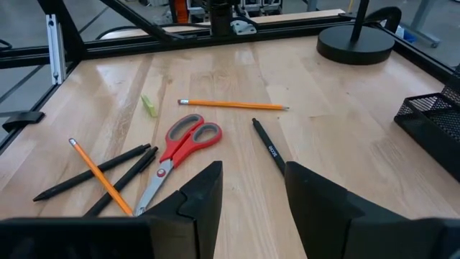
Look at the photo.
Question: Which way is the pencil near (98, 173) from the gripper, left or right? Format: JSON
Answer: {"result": "left"}

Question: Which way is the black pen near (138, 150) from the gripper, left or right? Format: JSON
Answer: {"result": "left"}

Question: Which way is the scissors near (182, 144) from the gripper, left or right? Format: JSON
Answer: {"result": "left"}

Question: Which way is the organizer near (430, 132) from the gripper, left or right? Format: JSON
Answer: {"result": "right"}

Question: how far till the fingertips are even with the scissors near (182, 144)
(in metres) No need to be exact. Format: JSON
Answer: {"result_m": 0.20}

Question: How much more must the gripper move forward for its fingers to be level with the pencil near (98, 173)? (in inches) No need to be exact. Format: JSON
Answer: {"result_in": 6}

